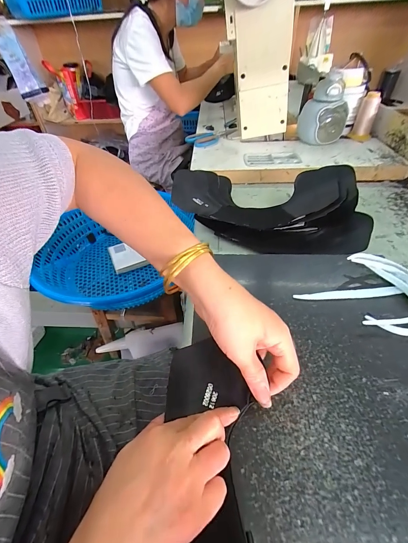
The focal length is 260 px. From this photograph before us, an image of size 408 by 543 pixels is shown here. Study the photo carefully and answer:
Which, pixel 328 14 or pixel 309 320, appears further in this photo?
pixel 328 14

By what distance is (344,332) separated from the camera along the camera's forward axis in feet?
1.08

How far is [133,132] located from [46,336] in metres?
1.00

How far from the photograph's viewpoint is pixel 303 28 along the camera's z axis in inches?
60.20

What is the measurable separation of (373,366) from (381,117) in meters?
0.80

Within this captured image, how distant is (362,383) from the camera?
0.29m

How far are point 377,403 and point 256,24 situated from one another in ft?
2.85

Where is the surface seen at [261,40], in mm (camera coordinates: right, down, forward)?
(173, -700, 753)

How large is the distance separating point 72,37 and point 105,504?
2313 millimetres

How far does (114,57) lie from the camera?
2.925ft

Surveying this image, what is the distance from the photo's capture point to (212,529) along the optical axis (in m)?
0.20

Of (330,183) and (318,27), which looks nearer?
(330,183)

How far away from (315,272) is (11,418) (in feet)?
1.28

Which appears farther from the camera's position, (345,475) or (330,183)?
(330,183)

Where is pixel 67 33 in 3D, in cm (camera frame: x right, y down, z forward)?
(-89.2, -156.3, 158.4)

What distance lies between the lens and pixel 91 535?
0.587 ft

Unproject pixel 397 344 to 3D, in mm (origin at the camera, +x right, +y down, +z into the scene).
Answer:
(227, 85, 319)

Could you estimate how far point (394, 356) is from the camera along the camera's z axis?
30.9 centimetres

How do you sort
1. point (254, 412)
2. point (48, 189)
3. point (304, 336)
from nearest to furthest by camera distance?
point (48, 189) → point (254, 412) → point (304, 336)

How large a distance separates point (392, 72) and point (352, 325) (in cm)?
244.2

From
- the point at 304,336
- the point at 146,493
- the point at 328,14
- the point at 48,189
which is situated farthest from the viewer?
the point at 328,14

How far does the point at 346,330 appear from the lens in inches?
13.11

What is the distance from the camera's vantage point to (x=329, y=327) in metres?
0.34
